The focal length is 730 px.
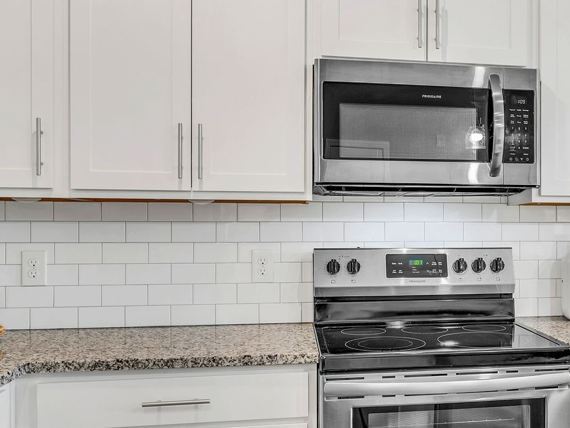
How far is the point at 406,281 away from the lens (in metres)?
2.64

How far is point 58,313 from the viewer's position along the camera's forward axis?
2727 millimetres

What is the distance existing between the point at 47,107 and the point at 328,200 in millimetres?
958

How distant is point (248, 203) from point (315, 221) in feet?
0.81

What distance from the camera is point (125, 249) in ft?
8.93

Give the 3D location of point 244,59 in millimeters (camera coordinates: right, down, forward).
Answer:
(-115, -491, 2425)

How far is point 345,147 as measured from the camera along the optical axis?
2.38 metres

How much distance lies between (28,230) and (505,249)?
1.69 meters

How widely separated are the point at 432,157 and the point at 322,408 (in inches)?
35.0

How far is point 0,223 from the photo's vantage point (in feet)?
8.97

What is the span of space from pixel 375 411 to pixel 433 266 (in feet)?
2.48

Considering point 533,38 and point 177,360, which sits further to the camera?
point 533,38

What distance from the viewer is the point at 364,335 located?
249 cm

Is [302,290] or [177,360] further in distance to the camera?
[302,290]

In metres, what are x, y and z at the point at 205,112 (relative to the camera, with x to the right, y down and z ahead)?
(-0.24, -0.32, 2.42)

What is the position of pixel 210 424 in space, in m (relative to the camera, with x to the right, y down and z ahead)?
(-0.20, 0.59, 2.10)

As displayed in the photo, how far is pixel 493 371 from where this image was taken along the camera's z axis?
2.07 metres

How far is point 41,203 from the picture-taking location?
2.73 m

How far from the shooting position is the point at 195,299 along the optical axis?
2.72 m

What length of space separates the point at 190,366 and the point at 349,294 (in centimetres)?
76

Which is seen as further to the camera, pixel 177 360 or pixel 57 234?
pixel 57 234
